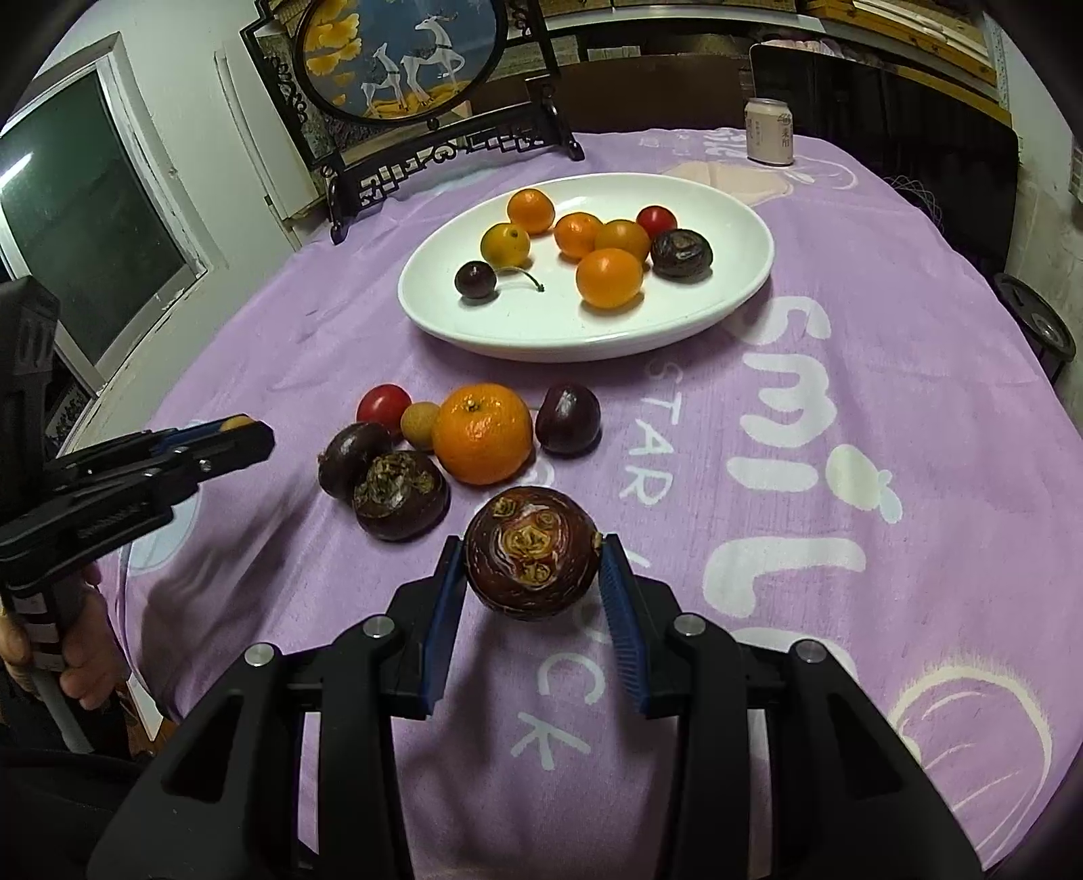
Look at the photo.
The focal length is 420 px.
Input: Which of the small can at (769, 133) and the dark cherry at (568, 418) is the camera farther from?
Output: small can
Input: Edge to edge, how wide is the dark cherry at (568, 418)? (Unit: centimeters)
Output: 2.8
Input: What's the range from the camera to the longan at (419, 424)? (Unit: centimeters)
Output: 19.7
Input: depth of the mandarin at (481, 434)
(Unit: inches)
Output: 6.6
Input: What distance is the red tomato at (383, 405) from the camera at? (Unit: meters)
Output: 0.206
